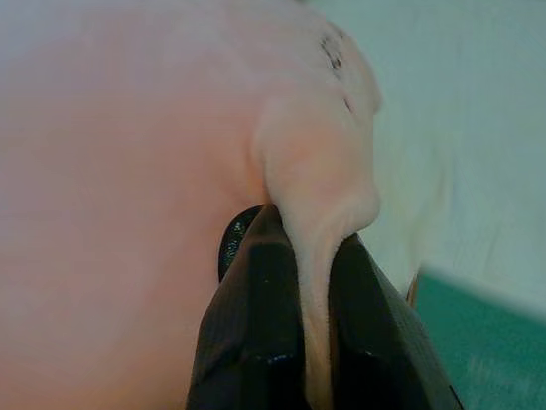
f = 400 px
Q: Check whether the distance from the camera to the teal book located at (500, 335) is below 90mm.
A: Nope.
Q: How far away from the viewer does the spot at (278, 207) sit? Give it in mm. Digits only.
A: 81
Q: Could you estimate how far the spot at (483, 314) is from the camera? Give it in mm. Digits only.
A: 223
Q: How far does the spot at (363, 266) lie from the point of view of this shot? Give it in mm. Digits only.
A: 67
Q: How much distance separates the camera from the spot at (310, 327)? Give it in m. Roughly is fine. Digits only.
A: 0.07
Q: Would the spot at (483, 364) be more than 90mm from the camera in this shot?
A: Yep.
